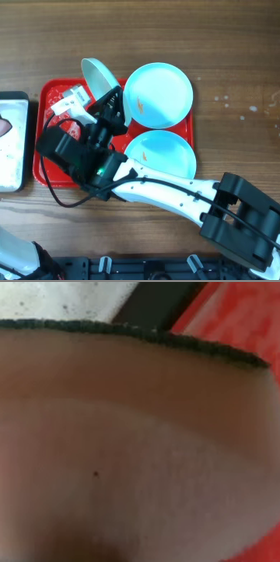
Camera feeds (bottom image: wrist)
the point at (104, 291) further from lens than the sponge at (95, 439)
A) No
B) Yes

B)

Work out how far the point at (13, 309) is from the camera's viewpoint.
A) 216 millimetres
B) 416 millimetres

A)

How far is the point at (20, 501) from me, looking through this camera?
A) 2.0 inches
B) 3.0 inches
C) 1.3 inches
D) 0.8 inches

B)

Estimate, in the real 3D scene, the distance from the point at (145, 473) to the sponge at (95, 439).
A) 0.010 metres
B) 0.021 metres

A)

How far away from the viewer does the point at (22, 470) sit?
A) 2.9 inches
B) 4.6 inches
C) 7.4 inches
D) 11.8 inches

A)

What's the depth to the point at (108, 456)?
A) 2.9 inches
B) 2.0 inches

A)

